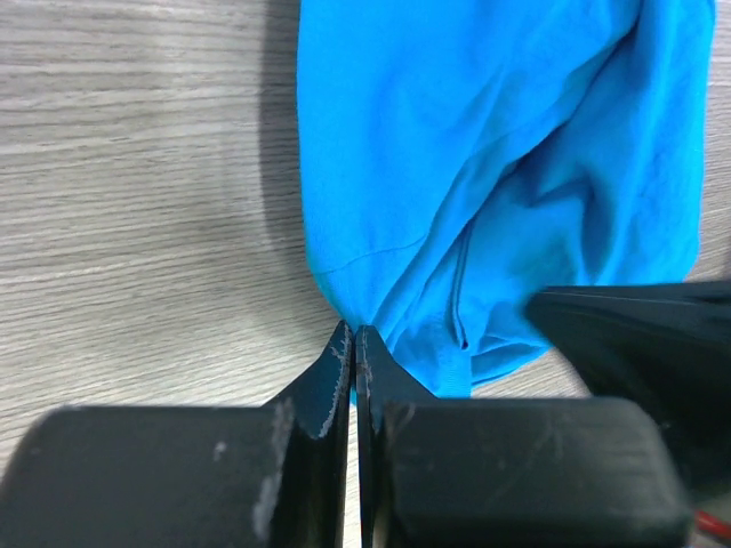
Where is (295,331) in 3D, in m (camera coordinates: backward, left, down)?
(-0.180, 0.029, 0.022)

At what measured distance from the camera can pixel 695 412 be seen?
0.14m

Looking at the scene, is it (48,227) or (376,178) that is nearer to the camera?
(48,227)

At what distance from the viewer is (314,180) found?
0.15 meters

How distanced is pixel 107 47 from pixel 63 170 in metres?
0.04

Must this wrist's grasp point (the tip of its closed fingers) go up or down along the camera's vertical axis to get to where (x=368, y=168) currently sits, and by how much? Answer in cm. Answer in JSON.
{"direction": "up", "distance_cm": 5.6}

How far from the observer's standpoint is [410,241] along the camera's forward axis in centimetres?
16.9

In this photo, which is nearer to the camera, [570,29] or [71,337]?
[71,337]

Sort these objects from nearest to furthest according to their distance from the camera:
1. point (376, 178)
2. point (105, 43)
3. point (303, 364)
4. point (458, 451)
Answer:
point (458, 451), point (105, 43), point (376, 178), point (303, 364)

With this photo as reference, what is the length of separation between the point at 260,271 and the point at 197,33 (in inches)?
3.15

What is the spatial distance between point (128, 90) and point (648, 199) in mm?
200

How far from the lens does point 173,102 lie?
0.14m

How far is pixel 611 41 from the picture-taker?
0.17 m

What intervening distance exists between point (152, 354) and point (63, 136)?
0.07 meters

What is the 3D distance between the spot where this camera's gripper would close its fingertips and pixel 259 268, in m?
0.04

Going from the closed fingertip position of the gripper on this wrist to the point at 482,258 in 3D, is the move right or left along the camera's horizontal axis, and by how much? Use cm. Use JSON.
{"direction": "right", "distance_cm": 5.3}

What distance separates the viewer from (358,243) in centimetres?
15.7

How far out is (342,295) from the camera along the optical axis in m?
0.15

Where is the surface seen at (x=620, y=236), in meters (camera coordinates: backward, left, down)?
(-0.189, -0.108, -0.017)

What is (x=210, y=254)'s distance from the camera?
0.16m

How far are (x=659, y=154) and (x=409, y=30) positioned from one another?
0.12 m

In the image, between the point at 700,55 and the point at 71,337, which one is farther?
the point at 700,55

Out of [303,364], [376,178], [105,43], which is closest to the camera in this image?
[105,43]

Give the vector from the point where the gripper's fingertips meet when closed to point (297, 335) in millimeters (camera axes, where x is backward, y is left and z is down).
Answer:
(-31, 24, 5)

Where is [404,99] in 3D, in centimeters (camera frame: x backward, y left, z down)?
(-16.1, -1.4, -6.3)

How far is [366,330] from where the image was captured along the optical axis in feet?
0.44

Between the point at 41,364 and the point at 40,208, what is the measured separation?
0.05 metres
